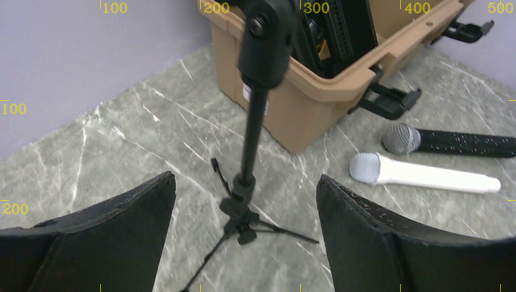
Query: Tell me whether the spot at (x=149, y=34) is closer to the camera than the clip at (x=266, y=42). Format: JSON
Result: {"estimate": false}
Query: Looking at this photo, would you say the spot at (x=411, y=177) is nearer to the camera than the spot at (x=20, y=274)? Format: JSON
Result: {"estimate": false}
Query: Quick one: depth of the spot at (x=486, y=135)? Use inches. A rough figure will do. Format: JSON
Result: {"estimate_in": 18}
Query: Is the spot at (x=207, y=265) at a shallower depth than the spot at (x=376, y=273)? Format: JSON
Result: {"estimate": false}
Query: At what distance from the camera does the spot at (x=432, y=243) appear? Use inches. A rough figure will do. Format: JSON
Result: {"estimate_in": 2}
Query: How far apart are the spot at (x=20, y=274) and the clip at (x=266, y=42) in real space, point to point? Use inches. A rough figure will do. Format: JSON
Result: {"estimate_in": 4}
